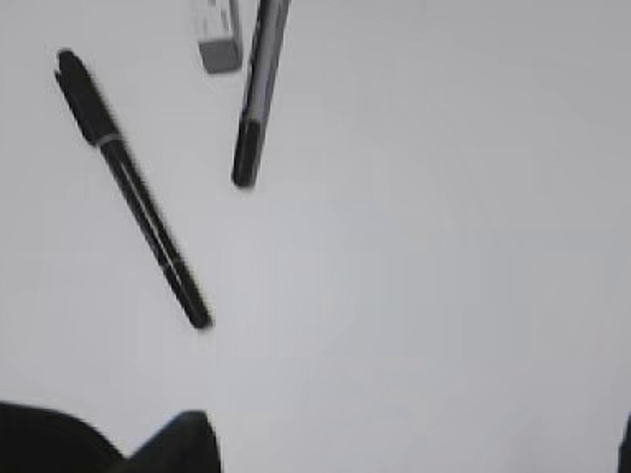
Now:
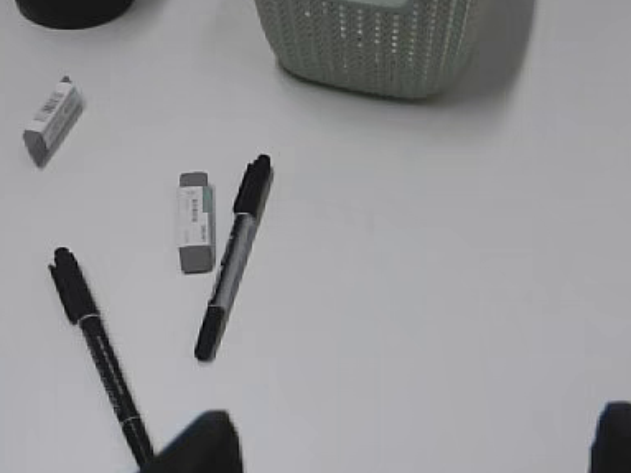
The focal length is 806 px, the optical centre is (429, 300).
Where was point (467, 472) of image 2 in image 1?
[551, 309]
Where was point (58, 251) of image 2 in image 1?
[62, 55]
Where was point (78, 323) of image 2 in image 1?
[97, 148]
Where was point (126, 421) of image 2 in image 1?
[167, 265]
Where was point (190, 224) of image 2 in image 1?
[207, 9]
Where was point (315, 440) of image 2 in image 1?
[378, 278]
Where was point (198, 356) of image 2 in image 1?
[237, 183]
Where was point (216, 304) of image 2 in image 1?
[250, 116]
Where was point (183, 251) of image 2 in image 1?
[204, 47]
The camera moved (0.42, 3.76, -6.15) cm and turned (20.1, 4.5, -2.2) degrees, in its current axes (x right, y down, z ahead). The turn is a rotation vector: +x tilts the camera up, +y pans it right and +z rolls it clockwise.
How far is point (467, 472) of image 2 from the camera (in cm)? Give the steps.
Same point in image 1: (551, 309)
Lens distortion: small
Corrected for the turn = (551, 309) rotated by (-20.1, -4.5, 2.2) degrees = (486, 608)
Parallax in y = 608 - 472 = 136 px
Pixels from centre = 608 - 300 = 308 px
Depth = (focal length * move down - pixels from centre * move ahead) / parallax = (806 * 3.76 - 308 * (-6.15)) / 136 = (3030.56 - (-1894.2)) / 136 = 4924.76 / 136 = 36.2 cm
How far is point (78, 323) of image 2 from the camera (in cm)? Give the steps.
Same point in image 1: (97, 148)
Lens distortion: small
Corrected for the turn = (97, 148) rotated by (-20.1, -4.5, 2.2) degrees = (23, 419)
Parallax in y = 419 - 323 = 96 px
Pixels from centre = 419 - 300 = 119 px
Depth = (focal length * move down - pixels from centre * move ahead) / parallax = (806 * 3.76 - 119 * (-6.15)) / 96 = (3030.56 - (-731.85)) / 96 = 3762.41 / 96 = 39.2 cm
